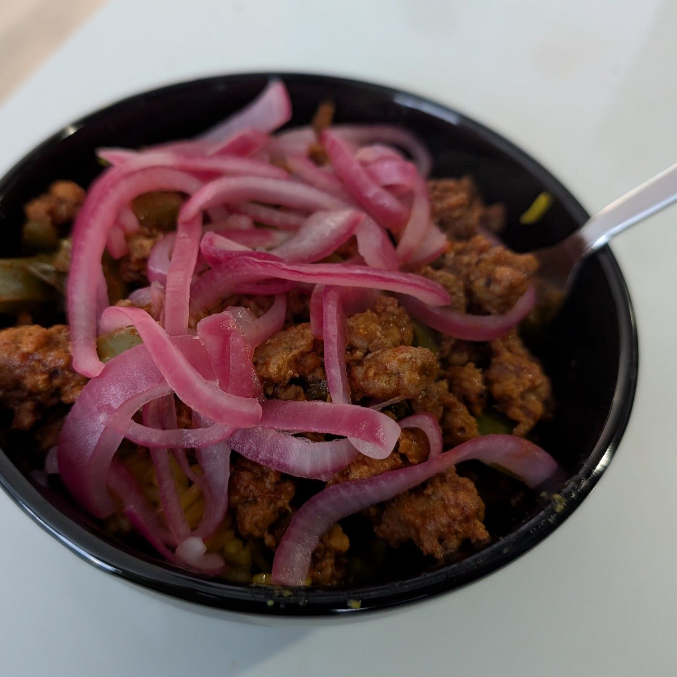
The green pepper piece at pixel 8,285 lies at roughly 17 cm from the camera.
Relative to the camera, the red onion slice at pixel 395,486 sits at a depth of 15 cm.
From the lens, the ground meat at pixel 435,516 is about 15 cm away.
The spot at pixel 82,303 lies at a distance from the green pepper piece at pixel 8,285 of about 2 cm.
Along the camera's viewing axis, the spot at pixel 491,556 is 14 cm out.
